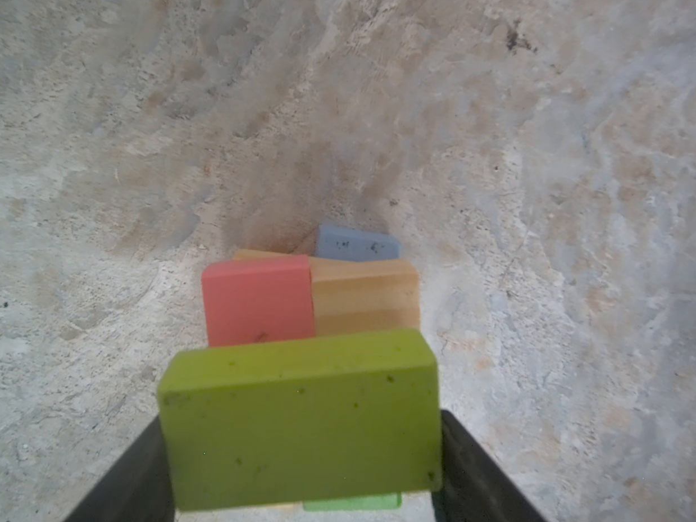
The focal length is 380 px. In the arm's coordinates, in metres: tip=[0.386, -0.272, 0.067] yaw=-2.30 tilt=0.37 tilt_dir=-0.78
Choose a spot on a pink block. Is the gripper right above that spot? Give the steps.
Pink block: at (255, 303)
Where the gripper would land: (298, 431)
Offset right in the image ≈ -0.012 m
Offset up in the image ≈ 0.025 m
Image right, in the arm's axes = (cos(yaw), sin(yaw)) = (cos(-2.30), sin(-2.30)) = (-0.666, -0.746)
Image up, in the arm's axes = (-sin(yaw), cos(yaw)) = (0.746, -0.666)
Move = offset right × image right + offset up × image up = -0.012 × (-0.666, -0.746) + 0.025 × (0.746, -0.666) = (0.027, -0.008) m
Target = tip + move = (0.386, -0.272) + (0.027, -0.008) = (0.413, -0.280) m
Length of the move = √(0.027² + (-0.008)²) = 0.028 m
Lined up (within 0.02 m)? 0.028 ≥ 0.02, so no
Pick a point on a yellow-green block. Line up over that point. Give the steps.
Yellow-green block: at (298, 390)
Where the gripper would land: (298, 431)
Offset right in the image ≈ -0.001 m
Offset up in the image ≈ 0.018 m
Image right, in the arm's axes = (cos(yaw), sin(yaw)) = (cos(-2.30), sin(-2.30)) = (-0.666, -0.746)
Image up, in the arm's axes = (-sin(yaw), cos(yaw)) = (0.746, -0.666)
Move = offset right × image right + offset up × image up = -0.001 × (-0.666, -0.746) + 0.018 × (0.746, -0.666) = (0.014, -0.011) m
Target = tip + move = (0.386, -0.272) + (0.014, -0.011) = (0.400, -0.283) m
Length of the move = √(0.014² + (-0.011)²) = 0.018 m
Already lined up (within 0.02 m)? 0.018 < 0.02, so yes
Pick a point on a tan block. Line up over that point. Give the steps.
Tan block: at (363, 300)
Where the gripper would land: (298, 431)
Offset right in the image ≈ 0.018 m
Offset up in the image ≈ 0.027 m
Image right, in the arm's axes = (cos(yaw), sin(yaw)) = (cos(-2.30), sin(-2.30)) = (-0.666, -0.746)
Image up, in the arm's axes = (-sin(yaw), cos(yaw)) = (0.746, -0.666)
Move = offset right × image right + offset up × image up = 0.018 × (-0.666, -0.746) + 0.027 × (0.746, -0.666) = (0.008, -0.031) m
Target = tip + move = (0.386, -0.272) + (0.008, -0.031) = (0.394, -0.303) m
Length of the move = √(0.008² + (-0.031)²) = 0.032 m
Already lined up (within 0.02 m)? 0.032 ≥ 0.02, so no
